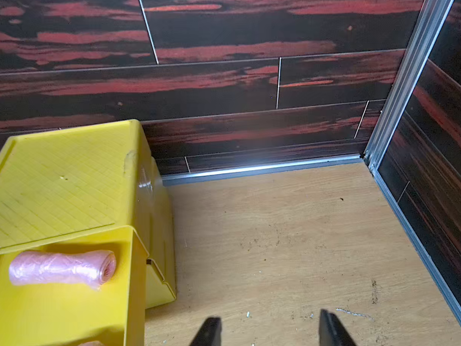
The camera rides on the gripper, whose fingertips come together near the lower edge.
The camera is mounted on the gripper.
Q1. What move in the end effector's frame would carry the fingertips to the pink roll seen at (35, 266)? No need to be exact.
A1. Left by 26cm, down by 12cm and forward by 15cm

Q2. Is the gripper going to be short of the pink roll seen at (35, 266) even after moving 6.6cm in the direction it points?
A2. Yes

